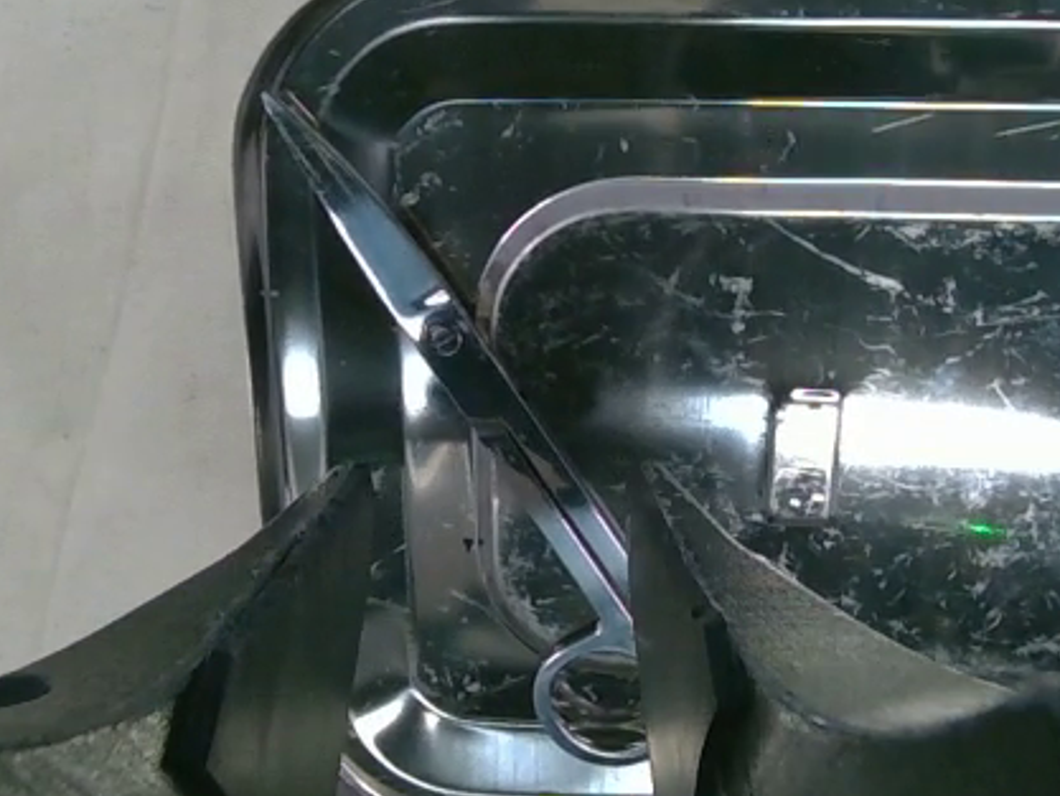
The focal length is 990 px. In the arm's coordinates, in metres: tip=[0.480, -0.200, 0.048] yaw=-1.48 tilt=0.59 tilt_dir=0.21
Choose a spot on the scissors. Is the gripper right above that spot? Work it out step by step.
Scissors: pixel (580, 532)
Going straight down, the gripper lands at: (517, 418)
Error right in the image ≈ 0.011 m
Error up in the image ≈ -0.021 m
Image right, in the arm's axes = (cos(yaw), sin(yaw)) = (cos(-1.48), sin(-1.48)) = (0.091, -0.996)
Image up, in the arm's axes = (-sin(yaw), cos(yaw)) = (0.996, 0.091)
Move = error right × image right + error up × image up = 0.011 × (0.091, -0.996) + (-0.021) × (0.996, 0.091) = (-0.020, -0.013) m
Goal = tip + move = (0.480, -0.200) + (-0.020, -0.013) = (0.460, -0.213) m
Distance to move = √((-0.020)² + (-0.013)²) = 0.024 m
Lined up (within 0.02 m)? 0.024 ≥ 0.02, so no
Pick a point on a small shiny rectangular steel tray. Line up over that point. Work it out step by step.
Small shiny rectangular steel tray: pixel (875, 255)
Going straight down, the gripper lands at: (517, 418)
Error right in the image ≈ 0.058 m
Error up in the image ≈ 0.030 m
Image right, in the arm's axes = (cos(yaw), sin(yaw)) = (cos(-1.48), sin(-1.48)) = (0.091, -0.996)
Image up, in the arm's axes = (-sin(yaw), cos(yaw)) = (0.996, 0.091)
Move = error right × image right + error up × image up = 0.058 × (0.091, -0.996) + 0.030 × (0.996, 0.091) = (0.035, -0.055) m
Goal = tip + move = (0.480, -0.200) + (0.035, -0.055) = (0.515, -0.255) m
Distance to move = √(0.035² + (-0.055)²) = 0.065 m
Lined up before the move (within 0.02 m)? 0.065 ≥ 0.02, so no
